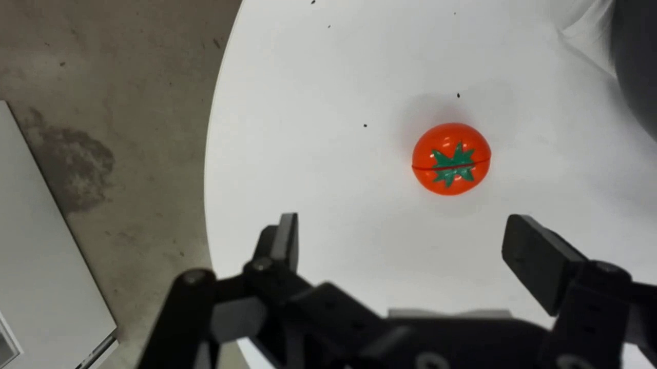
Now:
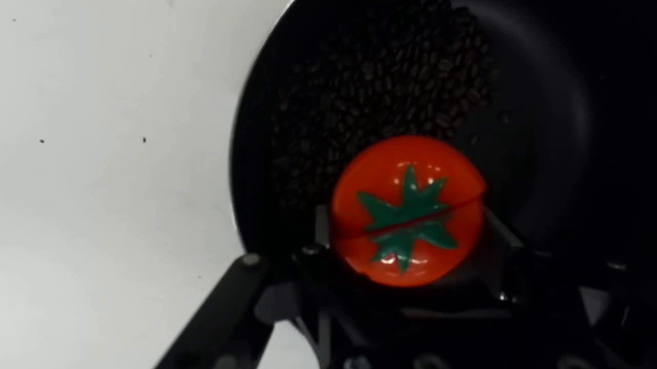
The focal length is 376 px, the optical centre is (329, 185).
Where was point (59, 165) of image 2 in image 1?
[384, 144]
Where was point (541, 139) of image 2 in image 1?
out of view
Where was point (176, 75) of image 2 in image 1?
[483, 25]
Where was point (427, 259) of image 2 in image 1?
moved
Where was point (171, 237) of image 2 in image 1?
[494, 182]
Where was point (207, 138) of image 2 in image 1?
[521, 76]
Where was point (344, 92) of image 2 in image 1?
out of view
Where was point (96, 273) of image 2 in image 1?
[427, 232]
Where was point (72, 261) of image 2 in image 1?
[405, 226]
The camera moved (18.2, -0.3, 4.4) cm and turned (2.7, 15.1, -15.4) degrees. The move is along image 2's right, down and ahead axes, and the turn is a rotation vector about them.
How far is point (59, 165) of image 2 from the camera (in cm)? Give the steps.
Match in image 1: (384, 144)
Lens distortion: small
Without the rotation = (384, 144) rotated by (-2.7, -15.1, 15.4) degrees = (292, 165)
Shift in x = 292 - 59 = 233 px
Pixels from centre = 292 - 329 = -37 px
Depth = (focal length * move right - pixels from centre * move ahead) / shift = (376 * 18.2 - (-37) * 4.4) / 233 = (6843.2 - (-162.8)) / 233 = 7006 / 233 = 30.1 cm
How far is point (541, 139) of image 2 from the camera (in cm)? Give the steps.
Match in image 1: out of view, so can't triangulate
Depth by eye ≈ 28.3 cm
